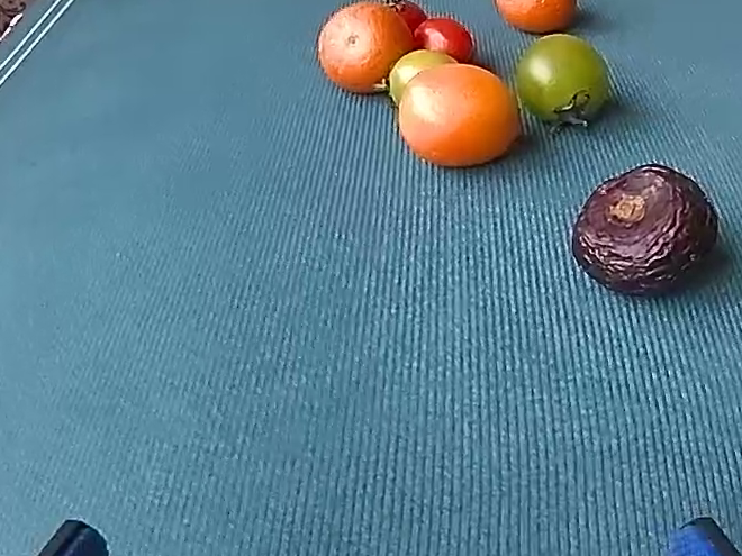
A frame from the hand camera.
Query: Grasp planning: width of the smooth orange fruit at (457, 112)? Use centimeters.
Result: 4.0 centimeters
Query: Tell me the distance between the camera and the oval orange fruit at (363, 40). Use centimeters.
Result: 25.9 centimeters
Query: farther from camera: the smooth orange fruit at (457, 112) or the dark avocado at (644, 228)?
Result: the smooth orange fruit
